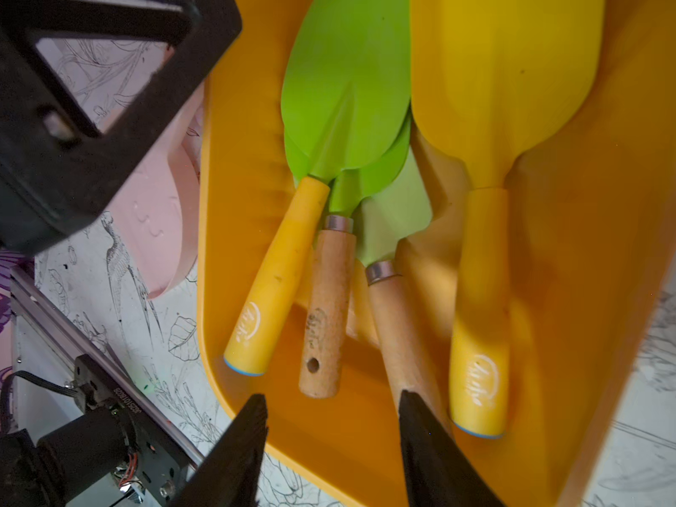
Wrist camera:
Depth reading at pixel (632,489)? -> About 13.4 cm.
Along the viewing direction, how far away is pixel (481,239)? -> About 12.7 cm.
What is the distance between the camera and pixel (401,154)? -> About 14.3 cm.
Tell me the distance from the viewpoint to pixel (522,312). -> About 13.5 cm.
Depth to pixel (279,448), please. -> About 13.9 cm.
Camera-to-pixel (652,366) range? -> About 12.5 cm.
